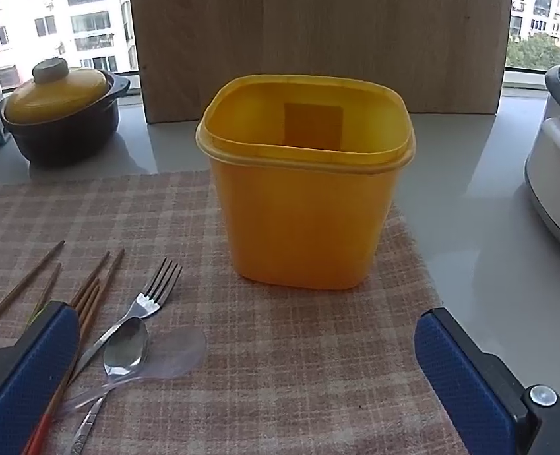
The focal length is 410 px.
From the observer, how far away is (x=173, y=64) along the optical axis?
49.6 cm

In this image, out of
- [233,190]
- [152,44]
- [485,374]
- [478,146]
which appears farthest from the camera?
[478,146]

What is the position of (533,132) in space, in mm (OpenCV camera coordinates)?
(413, -141, 551)

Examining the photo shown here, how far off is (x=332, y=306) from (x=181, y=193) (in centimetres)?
20.7

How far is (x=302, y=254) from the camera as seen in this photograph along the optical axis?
303mm

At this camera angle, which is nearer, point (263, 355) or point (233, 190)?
point (233, 190)

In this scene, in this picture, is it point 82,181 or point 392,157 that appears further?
point 82,181

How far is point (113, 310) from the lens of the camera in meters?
0.316

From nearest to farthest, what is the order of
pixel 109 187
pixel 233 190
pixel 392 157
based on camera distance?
pixel 392 157 < pixel 233 190 < pixel 109 187

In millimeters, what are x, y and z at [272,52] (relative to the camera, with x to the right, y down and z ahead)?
(-8, -230, 502)

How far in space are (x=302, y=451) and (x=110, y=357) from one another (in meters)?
0.158

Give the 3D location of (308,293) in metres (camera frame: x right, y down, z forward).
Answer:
(0.024, 0.055, 0.336)

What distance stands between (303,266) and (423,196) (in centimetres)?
19.2

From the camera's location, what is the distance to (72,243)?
14.49 inches

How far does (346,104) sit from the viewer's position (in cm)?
32.2

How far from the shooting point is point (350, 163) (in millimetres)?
232

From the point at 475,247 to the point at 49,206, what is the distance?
1.503 feet

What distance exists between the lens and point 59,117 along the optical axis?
419mm

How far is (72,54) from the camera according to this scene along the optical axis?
1.914 ft

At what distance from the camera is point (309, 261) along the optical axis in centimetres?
30.8

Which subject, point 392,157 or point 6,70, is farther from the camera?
point 6,70

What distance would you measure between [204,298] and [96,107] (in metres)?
0.274

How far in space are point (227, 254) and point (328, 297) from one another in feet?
0.328
